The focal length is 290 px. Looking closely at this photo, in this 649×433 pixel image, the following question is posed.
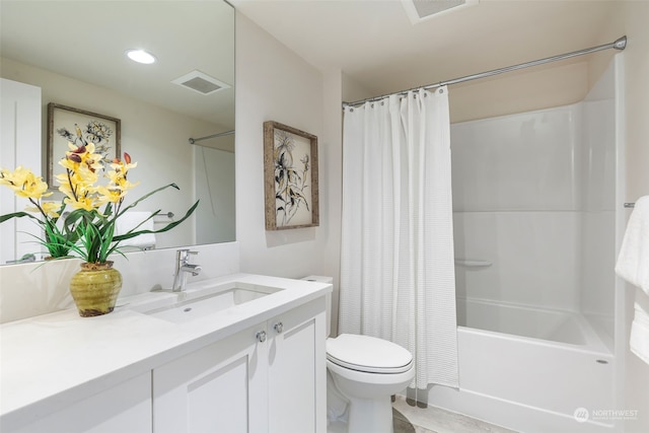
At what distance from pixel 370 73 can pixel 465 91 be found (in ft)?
3.21

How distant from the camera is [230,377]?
0.85m

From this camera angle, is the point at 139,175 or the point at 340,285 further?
the point at 340,285

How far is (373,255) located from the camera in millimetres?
2051

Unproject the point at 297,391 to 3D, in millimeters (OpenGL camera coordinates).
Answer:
(-101, -662, -1111)

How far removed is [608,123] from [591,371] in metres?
1.35

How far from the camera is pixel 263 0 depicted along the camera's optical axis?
151 cm

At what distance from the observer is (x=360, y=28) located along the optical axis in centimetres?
175

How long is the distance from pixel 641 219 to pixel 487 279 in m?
1.57

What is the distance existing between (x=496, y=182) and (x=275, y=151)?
1926 millimetres

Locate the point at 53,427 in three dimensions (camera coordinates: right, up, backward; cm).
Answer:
(-47, -37, -51)

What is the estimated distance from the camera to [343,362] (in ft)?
4.83

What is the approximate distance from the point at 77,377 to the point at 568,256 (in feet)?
9.47

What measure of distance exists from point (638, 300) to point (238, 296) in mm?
1659

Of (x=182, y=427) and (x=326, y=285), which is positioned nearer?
(x=182, y=427)

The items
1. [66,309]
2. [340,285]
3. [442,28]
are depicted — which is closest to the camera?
[66,309]

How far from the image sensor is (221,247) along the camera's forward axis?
4.87ft

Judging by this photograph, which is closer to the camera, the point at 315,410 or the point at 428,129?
the point at 315,410

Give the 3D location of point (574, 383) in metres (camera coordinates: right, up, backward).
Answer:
(1.31, -0.88, -1.54)

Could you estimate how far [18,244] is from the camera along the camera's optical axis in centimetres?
90

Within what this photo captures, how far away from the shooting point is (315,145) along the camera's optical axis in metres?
2.13

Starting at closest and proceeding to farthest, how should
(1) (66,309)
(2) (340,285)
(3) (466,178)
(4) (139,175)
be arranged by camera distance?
1. (1) (66,309)
2. (4) (139,175)
3. (2) (340,285)
4. (3) (466,178)

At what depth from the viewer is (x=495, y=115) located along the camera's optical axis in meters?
2.57
